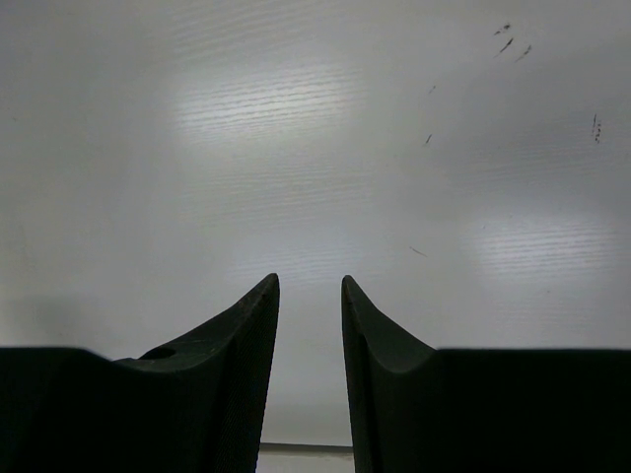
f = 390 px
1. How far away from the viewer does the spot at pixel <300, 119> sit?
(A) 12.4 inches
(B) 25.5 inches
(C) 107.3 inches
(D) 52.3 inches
A
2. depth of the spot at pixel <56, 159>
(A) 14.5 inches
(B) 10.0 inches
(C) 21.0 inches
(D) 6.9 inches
A
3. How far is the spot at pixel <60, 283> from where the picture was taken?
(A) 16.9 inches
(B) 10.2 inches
A
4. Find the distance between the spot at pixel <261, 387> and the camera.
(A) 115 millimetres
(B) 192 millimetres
A
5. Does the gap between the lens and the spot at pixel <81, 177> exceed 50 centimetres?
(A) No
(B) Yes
A
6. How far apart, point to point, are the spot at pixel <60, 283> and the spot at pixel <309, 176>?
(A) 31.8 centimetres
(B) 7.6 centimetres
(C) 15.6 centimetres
A
